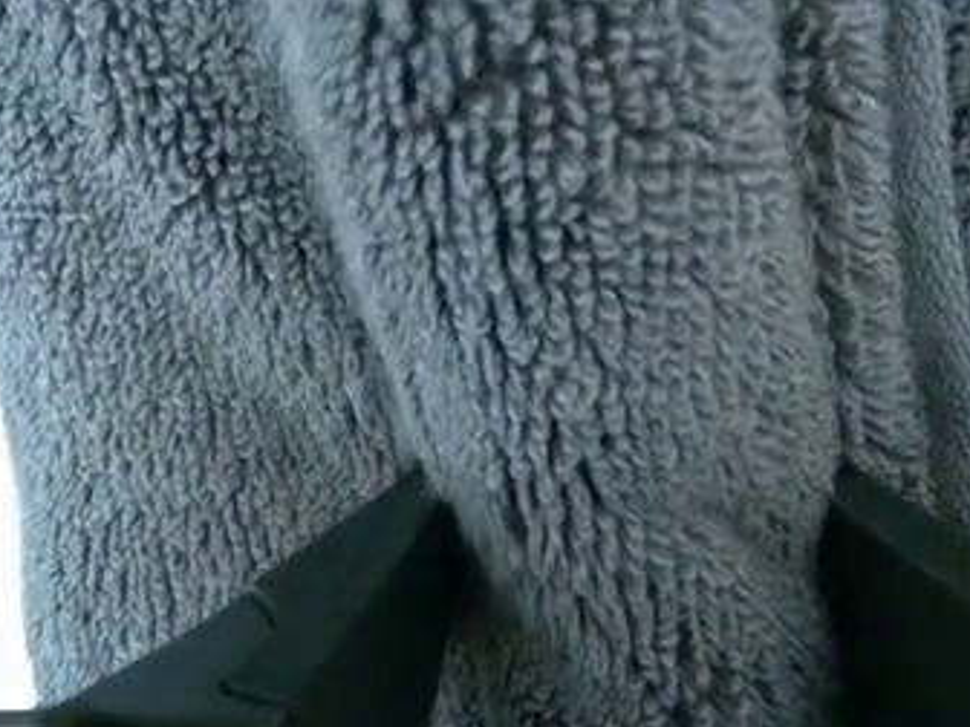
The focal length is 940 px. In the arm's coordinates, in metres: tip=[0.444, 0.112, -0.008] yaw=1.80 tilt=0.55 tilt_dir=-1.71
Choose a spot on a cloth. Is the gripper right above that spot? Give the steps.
Cloth: pixel (596, 168)
Where the gripper would land: (641, 514)
Gap right in the picture ≈ 0.005 m, after correcting for the viewing angle (in raw pixels, the point is left of the landing spot)
Gap up in the picture ≈ 0.039 m
Picture right, in the arm's axes = (cos(yaw), sin(yaw)) = (cos(1.80), sin(1.80)) = (-0.227, 0.974)
Picture up, in the arm's axes = (-sin(yaw), cos(yaw)) = (-0.974, -0.227)
Move = gap right * picture right + gap up * picture up = 0.005 * (-0.227, 0.974) + 0.039 * (-0.974, -0.227) = (-0.039, -0.004) m
New position = tip + move = (0.444, 0.112) + (-0.039, -0.004) = (0.405, 0.108) m
Length of the move = sqrt((-0.039)^2 + (-0.004)^2) = 0.039 m
Lined up (within 0.02 m)? 0.039 >= 0.02, so no
